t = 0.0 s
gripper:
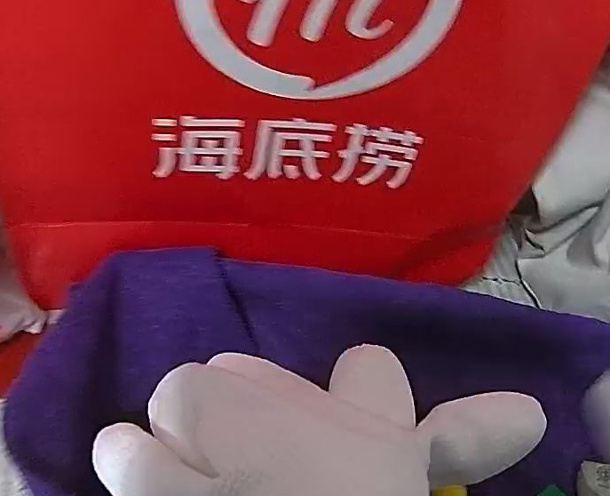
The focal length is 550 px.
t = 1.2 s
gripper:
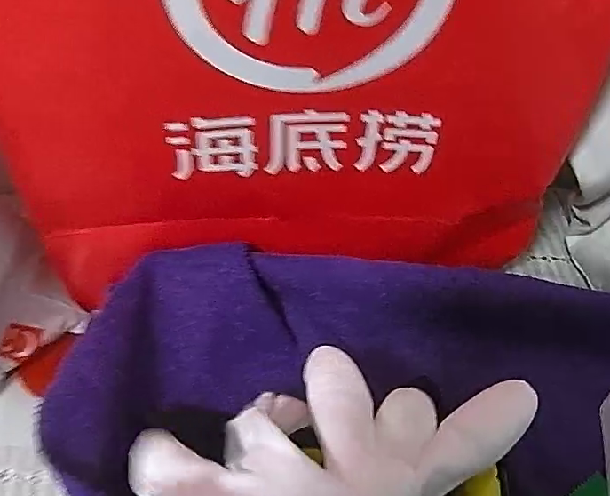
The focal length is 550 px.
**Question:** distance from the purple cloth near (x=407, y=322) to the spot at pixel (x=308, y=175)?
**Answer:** The Euclidean distance from the purple cloth near (x=407, y=322) to the spot at pixel (x=308, y=175) measures 0.079 meters.

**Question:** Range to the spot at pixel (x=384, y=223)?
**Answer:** The camera sees the spot at pixel (x=384, y=223) at a depth of 0.228 meters.

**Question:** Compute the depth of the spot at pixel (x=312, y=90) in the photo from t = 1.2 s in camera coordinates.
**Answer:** The distance between the camera and the spot at pixel (x=312, y=90) in the photo from t = 1.2 s comes out to 0.179 meters.

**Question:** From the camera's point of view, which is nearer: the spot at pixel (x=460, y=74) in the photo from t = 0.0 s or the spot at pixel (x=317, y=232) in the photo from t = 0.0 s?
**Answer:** Between the spot at pixel (x=317, y=232) in the photo from t = 0.0 s and the spot at pixel (x=460, y=74) in the photo from t = 0.0 s, the nearer to the camera turns out to be the spot at pixel (x=460, y=74) in the photo from t = 0.0 s.

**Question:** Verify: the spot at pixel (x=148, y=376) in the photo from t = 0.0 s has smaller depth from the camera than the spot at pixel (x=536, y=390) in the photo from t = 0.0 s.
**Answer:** yes

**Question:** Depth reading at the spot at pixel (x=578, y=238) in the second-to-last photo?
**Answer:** The spot at pixel (x=578, y=238) in the second-to-last photo appears at a camera distance of 0.266 meters.

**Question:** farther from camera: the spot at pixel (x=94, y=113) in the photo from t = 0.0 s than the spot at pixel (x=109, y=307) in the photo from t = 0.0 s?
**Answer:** no

